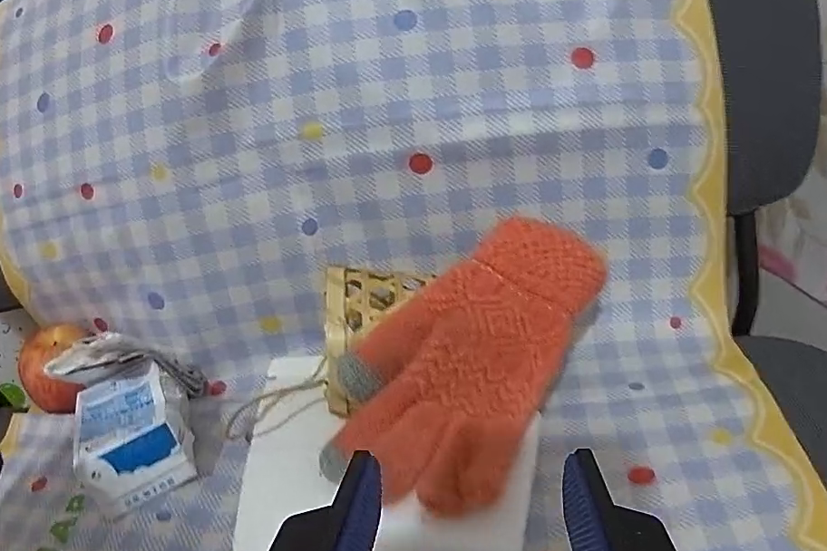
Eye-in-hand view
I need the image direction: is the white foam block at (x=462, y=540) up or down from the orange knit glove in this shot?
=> Down
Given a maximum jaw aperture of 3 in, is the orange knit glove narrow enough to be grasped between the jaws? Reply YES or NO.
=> NO
